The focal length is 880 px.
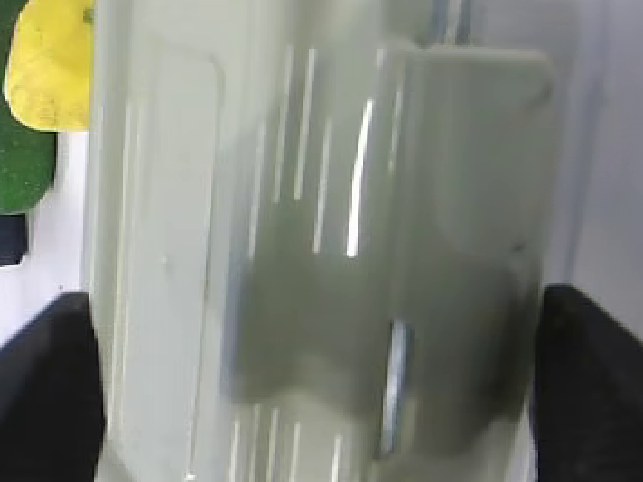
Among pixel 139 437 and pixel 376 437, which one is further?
pixel 139 437

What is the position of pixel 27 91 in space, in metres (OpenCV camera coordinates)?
(-0.100, -0.051, 0.300)

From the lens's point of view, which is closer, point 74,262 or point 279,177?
point 279,177

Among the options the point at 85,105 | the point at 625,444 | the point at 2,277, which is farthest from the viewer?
the point at 2,277

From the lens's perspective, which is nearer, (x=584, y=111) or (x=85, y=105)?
(x=584, y=111)

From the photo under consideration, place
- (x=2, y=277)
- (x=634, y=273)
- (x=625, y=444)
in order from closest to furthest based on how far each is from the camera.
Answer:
(x=625, y=444)
(x=634, y=273)
(x=2, y=277)

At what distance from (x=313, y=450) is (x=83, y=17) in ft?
0.70

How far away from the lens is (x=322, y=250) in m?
0.10

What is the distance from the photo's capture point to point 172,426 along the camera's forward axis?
5.64 inches

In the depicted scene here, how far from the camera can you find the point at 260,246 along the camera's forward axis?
10.8 cm

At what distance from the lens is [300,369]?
0.11 metres

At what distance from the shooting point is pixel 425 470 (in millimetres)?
109

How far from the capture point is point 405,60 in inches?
3.75

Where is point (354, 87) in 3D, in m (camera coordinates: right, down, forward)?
(0.004, -0.017, 0.098)

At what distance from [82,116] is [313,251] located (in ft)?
0.73

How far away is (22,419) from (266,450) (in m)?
0.03

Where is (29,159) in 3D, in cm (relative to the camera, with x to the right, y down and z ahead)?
(-13.1, -3.7, 39.8)

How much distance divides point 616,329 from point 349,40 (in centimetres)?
4.6

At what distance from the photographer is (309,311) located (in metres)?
0.11

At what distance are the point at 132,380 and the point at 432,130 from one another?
8.2 cm

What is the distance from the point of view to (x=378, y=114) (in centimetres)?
9.7

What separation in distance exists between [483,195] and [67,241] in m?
0.33

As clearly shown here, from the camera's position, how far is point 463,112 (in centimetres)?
9.9
